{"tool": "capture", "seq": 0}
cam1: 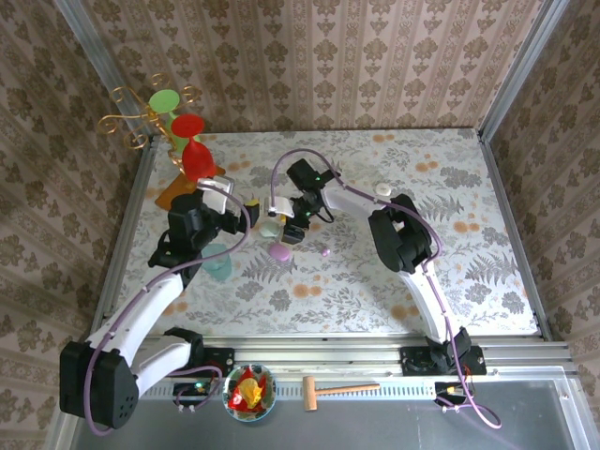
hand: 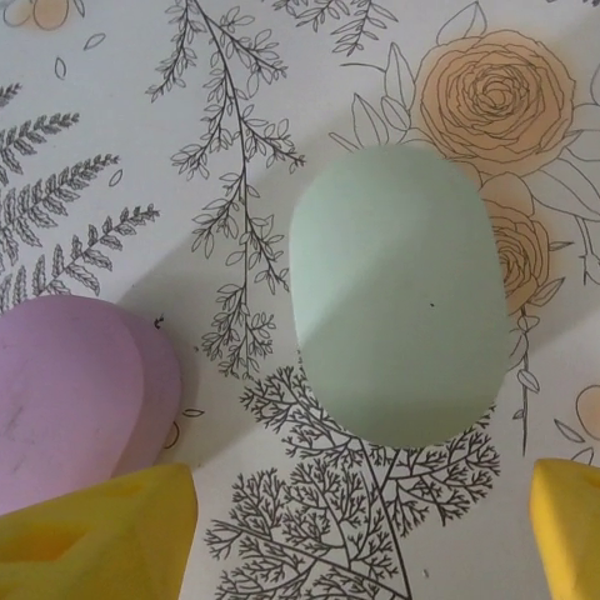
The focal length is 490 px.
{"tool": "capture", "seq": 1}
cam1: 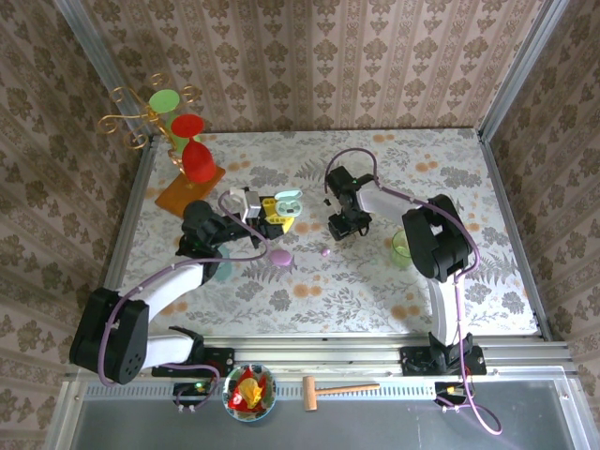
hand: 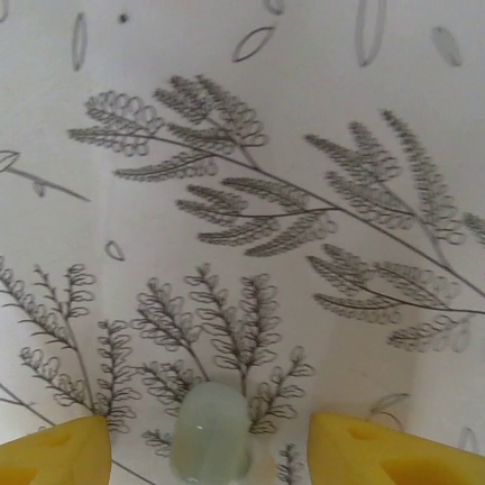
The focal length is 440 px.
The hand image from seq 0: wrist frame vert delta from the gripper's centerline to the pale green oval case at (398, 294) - 3.5 centimetres up
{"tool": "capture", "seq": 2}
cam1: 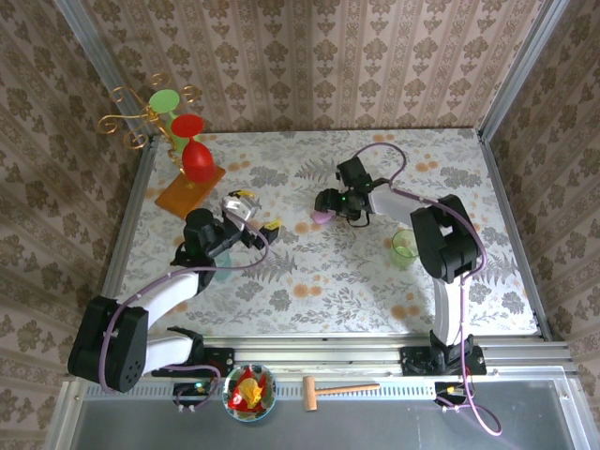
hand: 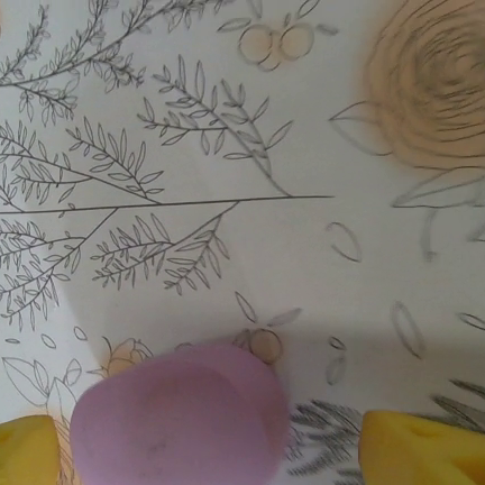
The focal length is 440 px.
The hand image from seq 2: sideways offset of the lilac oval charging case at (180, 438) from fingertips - 0.7 centimetres left
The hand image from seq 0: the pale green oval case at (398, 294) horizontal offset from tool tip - 0.6 centimetres right
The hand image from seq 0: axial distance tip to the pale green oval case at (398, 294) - 1.2 centimetres
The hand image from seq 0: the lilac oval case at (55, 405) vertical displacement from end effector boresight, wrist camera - 1.4 centimetres up
